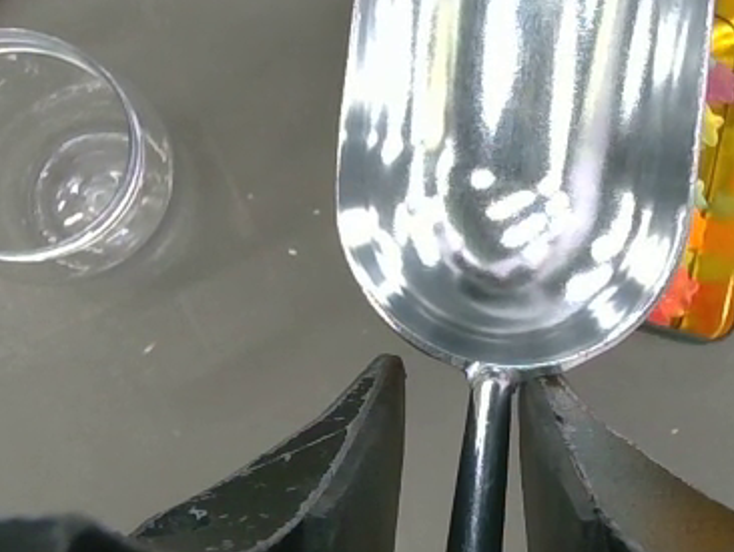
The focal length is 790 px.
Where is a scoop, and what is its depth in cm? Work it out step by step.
Pixel: (524, 91)
Opposite edges: (344, 245), (667, 279)
Size in pixels = √((667 − 344)² + (279 − 245)²) = 325 px
Actual size ≈ 5.3 cm
Depth = focal length × actual size / size in pixels = 790 × 5.3 / 325 = 12.9 cm
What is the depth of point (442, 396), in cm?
36.4
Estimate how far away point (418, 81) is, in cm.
13.1
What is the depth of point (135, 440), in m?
0.328
